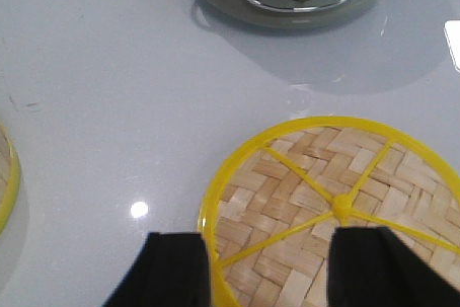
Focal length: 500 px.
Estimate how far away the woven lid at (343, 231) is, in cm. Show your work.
True span ≈ 22.2 cm
Edge pixels: (215, 306), (451, 169)
Apparent span = √((451 − 215)² + (306 − 169)²) = 273 px
Distance from the camera = focal length × true span / apparent span = 500 × 22.2 / 273 = 40.7 cm
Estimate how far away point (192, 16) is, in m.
0.581
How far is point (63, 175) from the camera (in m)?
0.443
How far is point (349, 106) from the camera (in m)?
0.493
